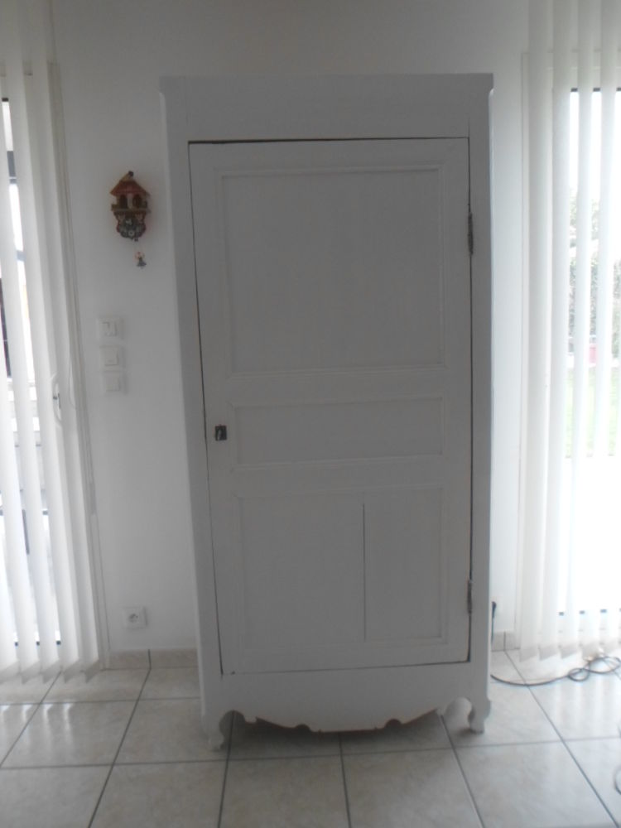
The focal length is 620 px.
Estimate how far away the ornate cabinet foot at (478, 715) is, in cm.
194.3
